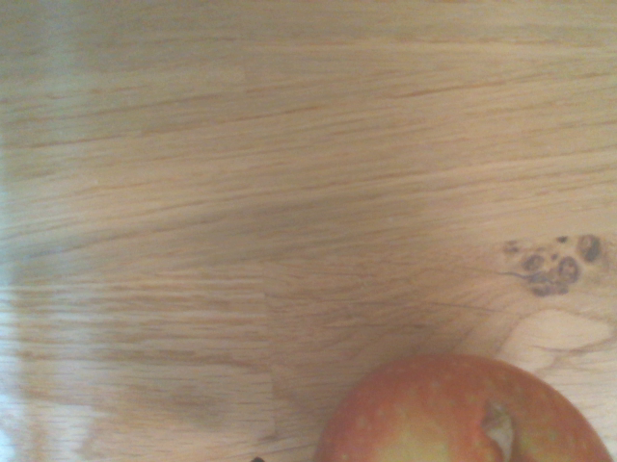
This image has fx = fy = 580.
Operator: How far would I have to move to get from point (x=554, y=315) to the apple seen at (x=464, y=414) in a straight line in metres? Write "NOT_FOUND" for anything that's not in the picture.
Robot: 0.067 metres
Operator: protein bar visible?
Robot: no
